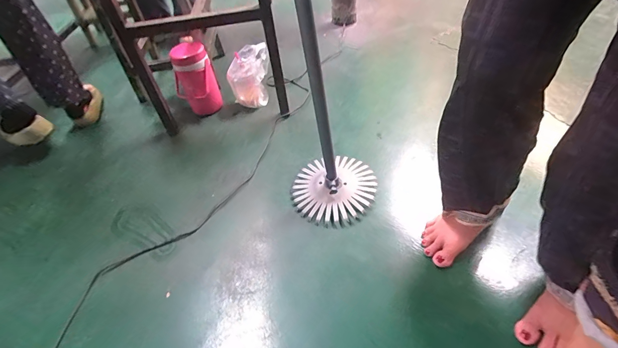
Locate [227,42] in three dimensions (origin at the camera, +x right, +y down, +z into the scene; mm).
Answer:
(-370, -593, 1476)

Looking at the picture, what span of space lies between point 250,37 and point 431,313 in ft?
4.712

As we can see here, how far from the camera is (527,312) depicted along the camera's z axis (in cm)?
55.0

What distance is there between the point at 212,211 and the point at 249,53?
0.530 m

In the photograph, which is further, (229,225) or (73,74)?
(73,74)

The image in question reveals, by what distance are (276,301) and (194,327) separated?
0.159 metres

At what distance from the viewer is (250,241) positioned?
742mm

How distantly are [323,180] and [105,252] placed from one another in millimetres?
537

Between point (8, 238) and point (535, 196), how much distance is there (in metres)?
1.262

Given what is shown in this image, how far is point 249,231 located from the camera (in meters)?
0.764

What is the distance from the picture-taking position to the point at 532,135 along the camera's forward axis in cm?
47.0

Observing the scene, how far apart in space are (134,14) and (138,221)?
1076mm

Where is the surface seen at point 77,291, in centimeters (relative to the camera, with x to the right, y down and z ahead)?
(-48.9, 24.8, 68.9)

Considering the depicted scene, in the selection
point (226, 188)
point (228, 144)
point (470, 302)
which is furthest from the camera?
point (228, 144)

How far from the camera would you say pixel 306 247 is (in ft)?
2.325

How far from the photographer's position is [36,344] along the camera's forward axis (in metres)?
0.621

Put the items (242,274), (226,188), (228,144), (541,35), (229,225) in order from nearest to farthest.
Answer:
(541,35)
(242,274)
(229,225)
(226,188)
(228,144)

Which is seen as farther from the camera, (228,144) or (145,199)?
(228,144)

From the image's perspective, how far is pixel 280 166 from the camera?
2.994 ft

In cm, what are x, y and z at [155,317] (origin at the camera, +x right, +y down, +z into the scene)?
(-30.5, 28.4, 64.4)

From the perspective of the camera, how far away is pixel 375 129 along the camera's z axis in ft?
3.240

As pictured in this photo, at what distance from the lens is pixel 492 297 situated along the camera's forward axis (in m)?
0.593

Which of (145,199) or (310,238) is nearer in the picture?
(310,238)
